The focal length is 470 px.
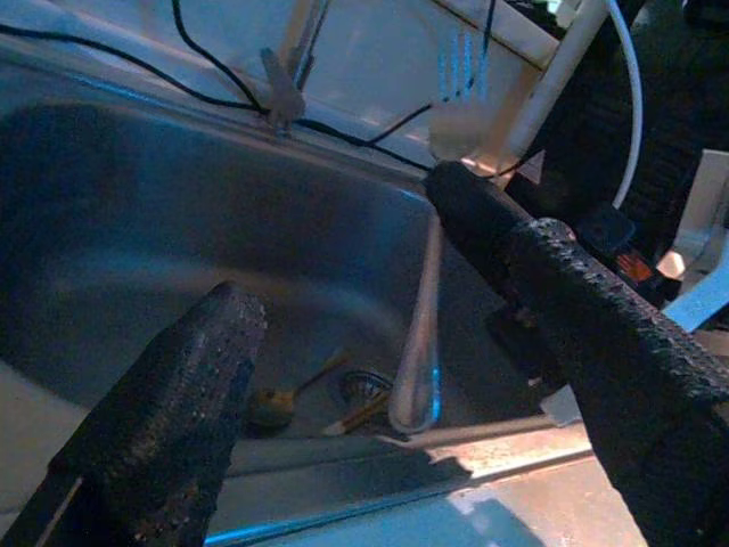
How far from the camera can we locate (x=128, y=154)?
1.325ft

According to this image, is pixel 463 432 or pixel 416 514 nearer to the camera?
pixel 416 514

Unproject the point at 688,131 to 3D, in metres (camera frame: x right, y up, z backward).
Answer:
(0.313, 0.144, -0.443)

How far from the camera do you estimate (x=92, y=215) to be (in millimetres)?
403

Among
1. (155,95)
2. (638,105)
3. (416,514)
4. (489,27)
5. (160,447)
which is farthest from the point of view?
(489,27)

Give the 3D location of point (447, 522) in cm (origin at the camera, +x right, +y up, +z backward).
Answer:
(2.9, -9.3, -17.2)

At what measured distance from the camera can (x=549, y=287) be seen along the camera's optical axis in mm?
86

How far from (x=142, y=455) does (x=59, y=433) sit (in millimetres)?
111

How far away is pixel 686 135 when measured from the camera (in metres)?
0.444

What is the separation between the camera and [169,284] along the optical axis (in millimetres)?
465

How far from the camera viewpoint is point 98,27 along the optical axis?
425mm

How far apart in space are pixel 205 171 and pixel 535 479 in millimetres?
390

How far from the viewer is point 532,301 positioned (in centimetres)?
9.2

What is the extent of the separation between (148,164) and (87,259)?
10.3 cm

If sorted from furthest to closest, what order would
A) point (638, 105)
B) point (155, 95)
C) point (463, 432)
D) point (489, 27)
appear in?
1. point (489, 27)
2. point (155, 95)
3. point (638, 105)
4. point (463, 432)

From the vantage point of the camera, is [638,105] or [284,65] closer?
[638,105]

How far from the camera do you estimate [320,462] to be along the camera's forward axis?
0.166 meters

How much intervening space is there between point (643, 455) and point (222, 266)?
1.587ft

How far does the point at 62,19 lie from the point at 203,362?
0.490 m

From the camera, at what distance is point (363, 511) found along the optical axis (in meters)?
0.156

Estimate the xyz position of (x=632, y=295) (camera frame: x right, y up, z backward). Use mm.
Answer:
(44, -3, -76)

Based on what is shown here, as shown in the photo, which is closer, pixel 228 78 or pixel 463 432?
pixel 463 432

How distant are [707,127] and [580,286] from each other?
0.477 metres
